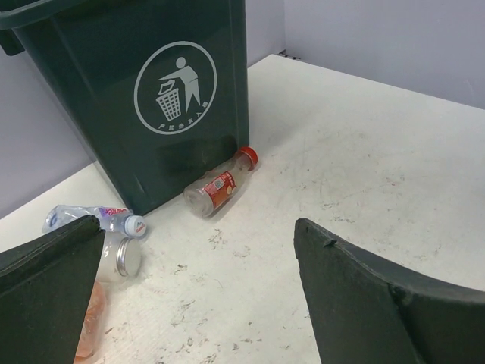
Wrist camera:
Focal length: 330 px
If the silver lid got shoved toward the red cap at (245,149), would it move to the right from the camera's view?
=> yes
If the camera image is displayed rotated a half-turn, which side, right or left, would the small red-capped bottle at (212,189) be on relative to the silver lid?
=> left
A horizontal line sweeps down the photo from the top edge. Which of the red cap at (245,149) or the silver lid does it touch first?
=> the red cap
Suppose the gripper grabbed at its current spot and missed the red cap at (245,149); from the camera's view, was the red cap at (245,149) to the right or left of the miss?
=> right
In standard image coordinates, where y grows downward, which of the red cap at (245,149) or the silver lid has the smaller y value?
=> the red cap
